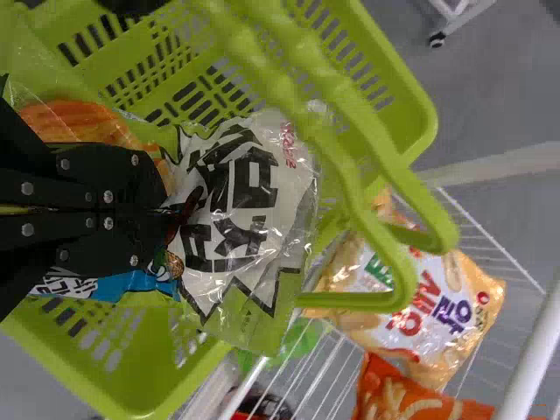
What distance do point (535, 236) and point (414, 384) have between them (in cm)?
133.6

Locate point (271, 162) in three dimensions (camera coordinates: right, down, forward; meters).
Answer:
(-0.007, -0.026, 0.194)

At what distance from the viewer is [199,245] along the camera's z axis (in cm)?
18.2

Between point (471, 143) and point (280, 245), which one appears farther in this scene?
point (471, 143)

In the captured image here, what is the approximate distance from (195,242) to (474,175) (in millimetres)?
259

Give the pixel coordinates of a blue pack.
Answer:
[108, 284]

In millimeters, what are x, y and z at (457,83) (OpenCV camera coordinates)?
(696, -502, 1375)

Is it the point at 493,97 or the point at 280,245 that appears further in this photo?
the point at 493,97

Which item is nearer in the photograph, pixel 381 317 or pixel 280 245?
pixel 280 245

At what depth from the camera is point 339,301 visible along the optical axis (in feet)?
0.605

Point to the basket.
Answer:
(419, 115)

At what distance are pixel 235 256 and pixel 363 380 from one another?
1.117 ft

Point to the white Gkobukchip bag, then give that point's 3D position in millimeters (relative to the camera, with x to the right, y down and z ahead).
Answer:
(241, 200), at (-23, -4, 182)

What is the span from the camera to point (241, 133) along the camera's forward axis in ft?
0.686

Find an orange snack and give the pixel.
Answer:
(73,123)

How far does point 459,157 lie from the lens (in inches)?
52.97

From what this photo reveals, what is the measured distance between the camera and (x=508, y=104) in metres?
1.424

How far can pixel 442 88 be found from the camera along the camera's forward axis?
135.6 cm

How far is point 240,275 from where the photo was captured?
189 mm

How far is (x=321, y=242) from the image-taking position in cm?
27.2
